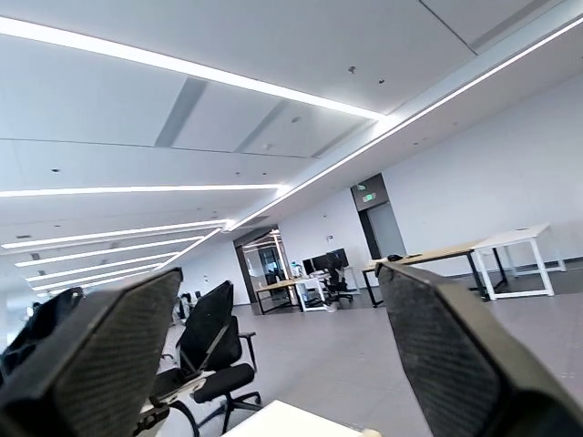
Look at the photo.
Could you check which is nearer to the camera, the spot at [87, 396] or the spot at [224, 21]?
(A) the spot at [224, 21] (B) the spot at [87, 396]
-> B
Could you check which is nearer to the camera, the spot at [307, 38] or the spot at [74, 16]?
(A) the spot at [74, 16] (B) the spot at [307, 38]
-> A
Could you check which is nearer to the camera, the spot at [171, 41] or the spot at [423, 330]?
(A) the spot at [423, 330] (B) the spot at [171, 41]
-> A
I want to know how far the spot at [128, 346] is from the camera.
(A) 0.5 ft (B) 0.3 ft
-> B
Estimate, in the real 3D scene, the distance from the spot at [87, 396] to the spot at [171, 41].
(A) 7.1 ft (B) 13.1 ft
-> A
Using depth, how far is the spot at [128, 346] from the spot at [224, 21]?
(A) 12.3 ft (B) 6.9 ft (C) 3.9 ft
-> B
